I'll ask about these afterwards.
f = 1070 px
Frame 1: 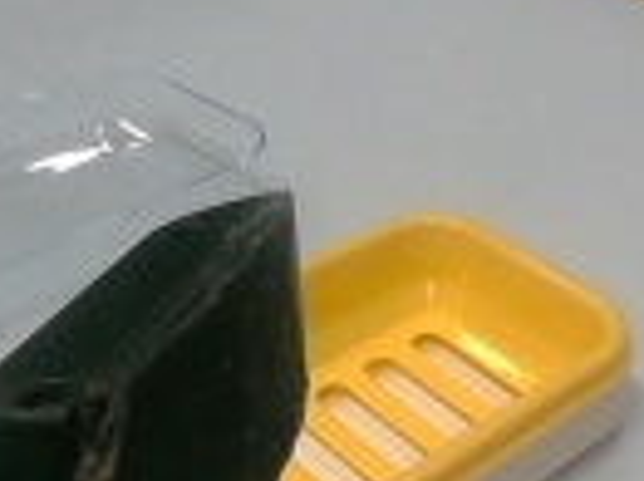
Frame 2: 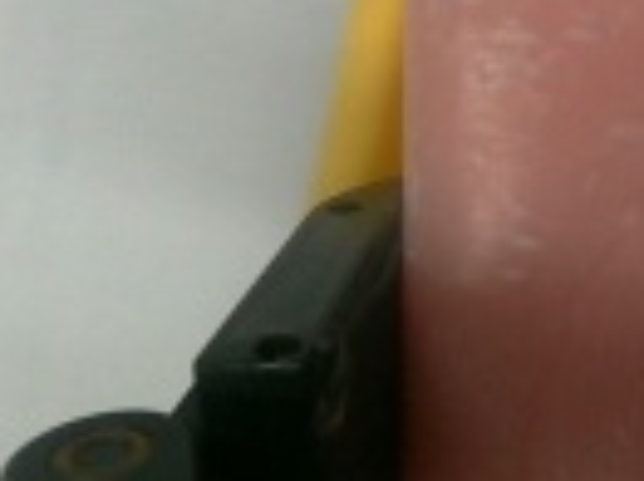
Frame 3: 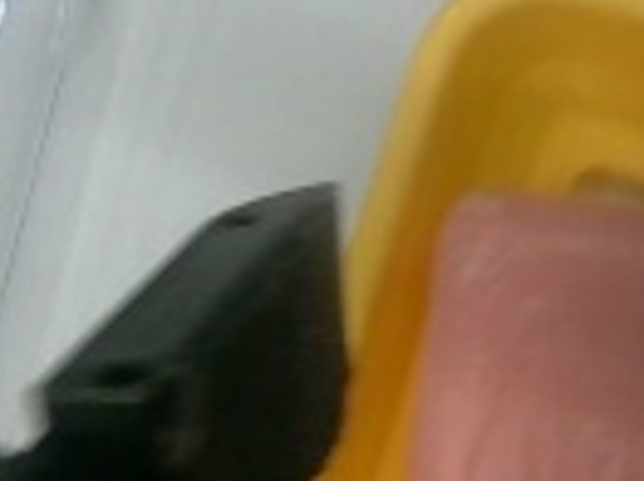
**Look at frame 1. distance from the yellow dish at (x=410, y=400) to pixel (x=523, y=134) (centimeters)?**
18.4

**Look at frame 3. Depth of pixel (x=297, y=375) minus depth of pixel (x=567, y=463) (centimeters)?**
-4.6

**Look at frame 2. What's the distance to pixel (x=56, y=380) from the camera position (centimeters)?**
16.0

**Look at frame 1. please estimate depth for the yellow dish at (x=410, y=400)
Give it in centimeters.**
30.9

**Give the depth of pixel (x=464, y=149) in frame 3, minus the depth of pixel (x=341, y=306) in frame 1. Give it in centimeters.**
-16.2

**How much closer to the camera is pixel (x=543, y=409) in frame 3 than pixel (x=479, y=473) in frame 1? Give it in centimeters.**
11.3

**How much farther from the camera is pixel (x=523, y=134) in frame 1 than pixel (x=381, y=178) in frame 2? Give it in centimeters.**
35.0

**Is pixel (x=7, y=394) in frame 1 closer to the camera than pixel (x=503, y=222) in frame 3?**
Yep

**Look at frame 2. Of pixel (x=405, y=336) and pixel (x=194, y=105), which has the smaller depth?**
pixel (x=405, y=336)

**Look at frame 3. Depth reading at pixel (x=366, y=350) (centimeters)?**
16.1

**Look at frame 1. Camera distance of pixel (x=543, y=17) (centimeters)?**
56.9

